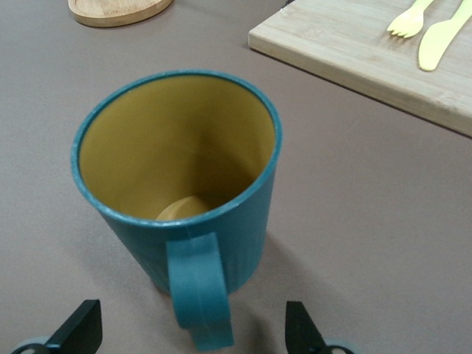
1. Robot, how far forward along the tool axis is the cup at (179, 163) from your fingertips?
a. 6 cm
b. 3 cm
b
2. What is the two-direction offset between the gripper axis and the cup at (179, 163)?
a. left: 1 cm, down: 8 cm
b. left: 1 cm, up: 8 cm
b
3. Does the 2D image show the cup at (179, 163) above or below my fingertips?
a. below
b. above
b
